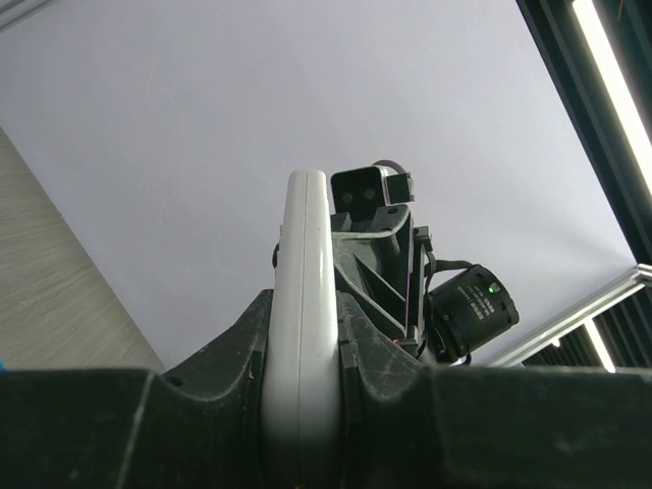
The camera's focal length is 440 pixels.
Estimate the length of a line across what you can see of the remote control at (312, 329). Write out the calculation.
Real size ≈ 1.6 cm
Edge pixels: (269, 329), (337, 329)
Apparent size = 337 - 269 = 68 px
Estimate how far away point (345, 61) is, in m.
0.807
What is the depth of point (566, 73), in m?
2.403
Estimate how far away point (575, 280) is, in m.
0.921
